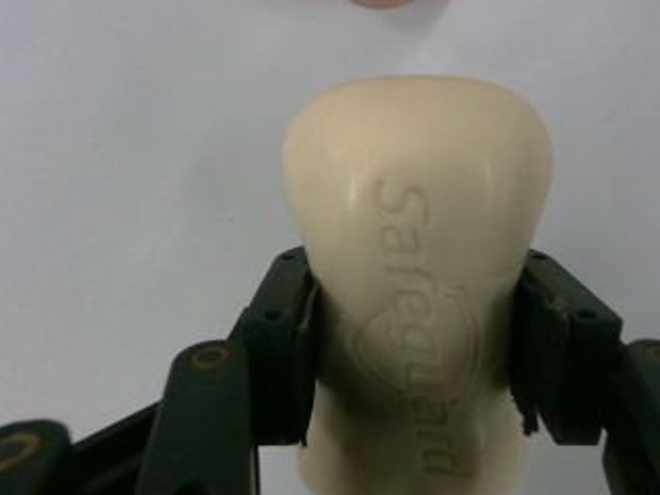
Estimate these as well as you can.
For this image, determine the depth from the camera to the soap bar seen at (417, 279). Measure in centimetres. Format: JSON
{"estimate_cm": 7.5}
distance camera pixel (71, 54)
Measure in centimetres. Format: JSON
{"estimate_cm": 15.5}
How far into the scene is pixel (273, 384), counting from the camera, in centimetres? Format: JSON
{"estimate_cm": 7.4}
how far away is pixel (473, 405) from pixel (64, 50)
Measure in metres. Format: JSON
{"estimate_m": 0.164}
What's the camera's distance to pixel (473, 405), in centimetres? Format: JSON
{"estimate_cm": 7.9}
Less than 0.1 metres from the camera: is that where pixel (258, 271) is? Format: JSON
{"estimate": false}
